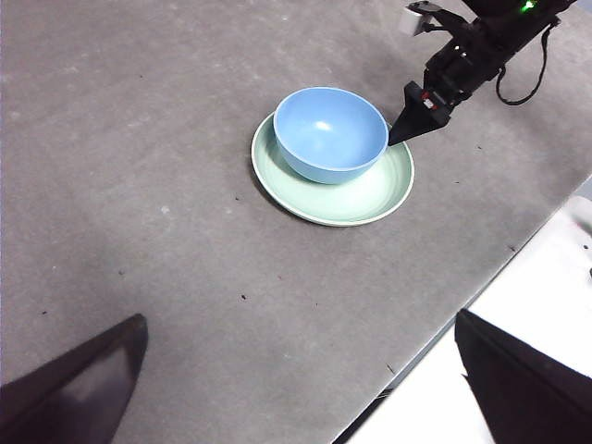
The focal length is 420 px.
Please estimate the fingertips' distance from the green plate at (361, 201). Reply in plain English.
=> Measured at the fingertips, my distance to the green plate is 15.4 inches.
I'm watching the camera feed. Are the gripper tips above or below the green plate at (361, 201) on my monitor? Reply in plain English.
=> In the image, the gripper tips are below the green plate at (361, 201).
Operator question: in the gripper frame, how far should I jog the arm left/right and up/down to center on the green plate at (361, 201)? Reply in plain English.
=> Aligning the claw with the green plate at (361, 201) in the gripper's own frame takes 2.7 inches to the right and 3.2 inches down.
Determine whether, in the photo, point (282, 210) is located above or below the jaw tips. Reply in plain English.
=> Point (282, 210) appears above the jaw tips in the photo.
